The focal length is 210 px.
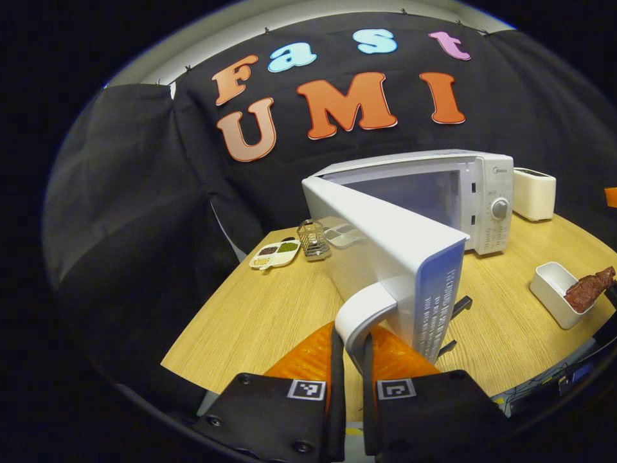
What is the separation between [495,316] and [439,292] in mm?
265

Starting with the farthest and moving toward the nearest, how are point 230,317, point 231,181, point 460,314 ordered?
point 231,181 → point 230,317 → point 460,314

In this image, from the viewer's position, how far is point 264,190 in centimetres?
96.1

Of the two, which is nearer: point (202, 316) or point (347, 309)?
point (347, 309)

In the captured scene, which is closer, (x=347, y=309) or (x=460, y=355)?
(x=347, y=309)

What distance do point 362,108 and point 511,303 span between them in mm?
832

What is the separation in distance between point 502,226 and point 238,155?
3.410 feet

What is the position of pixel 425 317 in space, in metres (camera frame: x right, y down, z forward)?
(0.062, 0.055, 0.090)

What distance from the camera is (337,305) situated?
0.36 m

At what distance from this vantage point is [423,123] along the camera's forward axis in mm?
603

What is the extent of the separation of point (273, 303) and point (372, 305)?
366 millimetres

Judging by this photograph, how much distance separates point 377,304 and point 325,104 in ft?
2.75

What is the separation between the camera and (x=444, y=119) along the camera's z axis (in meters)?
0.56

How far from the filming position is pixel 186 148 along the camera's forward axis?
0.85 metres

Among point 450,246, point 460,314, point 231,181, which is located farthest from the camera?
point 231,181

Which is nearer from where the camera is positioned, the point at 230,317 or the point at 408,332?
the point at 408,332

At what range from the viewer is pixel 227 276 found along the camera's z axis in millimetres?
1107

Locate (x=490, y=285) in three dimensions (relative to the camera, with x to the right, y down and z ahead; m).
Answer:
(0.320, 0.113, 0.249)

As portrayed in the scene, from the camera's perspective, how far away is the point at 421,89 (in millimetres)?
520

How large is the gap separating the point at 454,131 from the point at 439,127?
6.5 centimetres

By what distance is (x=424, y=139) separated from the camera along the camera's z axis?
63.8 cm

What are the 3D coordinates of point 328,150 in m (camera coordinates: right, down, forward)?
(0.071, -0.375, 0.780)

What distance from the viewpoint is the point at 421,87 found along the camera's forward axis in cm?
51.6
